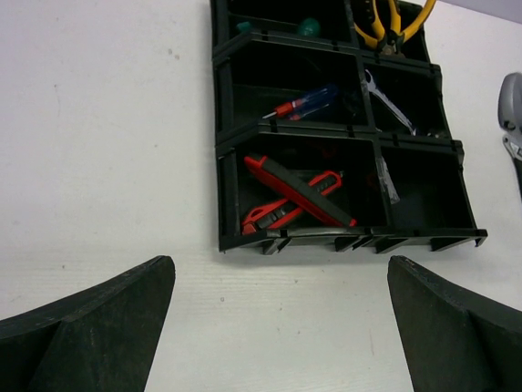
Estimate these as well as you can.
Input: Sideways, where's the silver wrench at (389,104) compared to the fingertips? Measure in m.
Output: 0.136 m to the right, approximately.
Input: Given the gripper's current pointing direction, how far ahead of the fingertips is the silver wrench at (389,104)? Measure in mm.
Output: 349 mm more.
